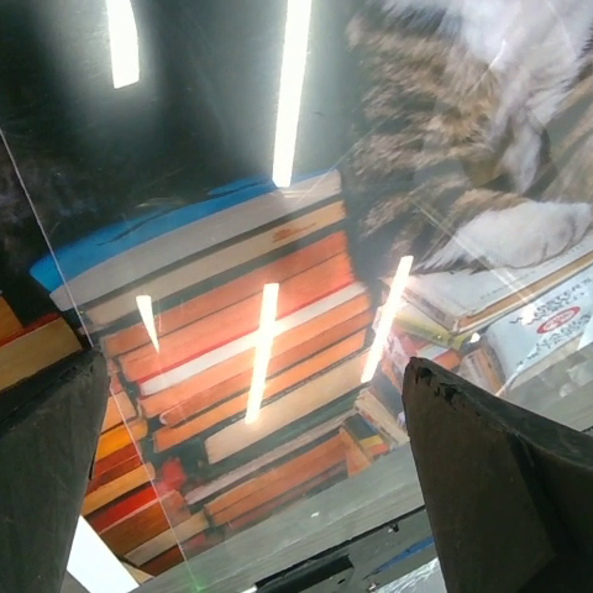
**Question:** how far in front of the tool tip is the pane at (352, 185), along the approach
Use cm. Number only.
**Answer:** 4.0

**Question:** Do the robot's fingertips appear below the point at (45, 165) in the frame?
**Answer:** Yep

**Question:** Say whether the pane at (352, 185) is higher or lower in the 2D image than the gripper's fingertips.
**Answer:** Higher

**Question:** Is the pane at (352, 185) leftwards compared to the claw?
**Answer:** Nope

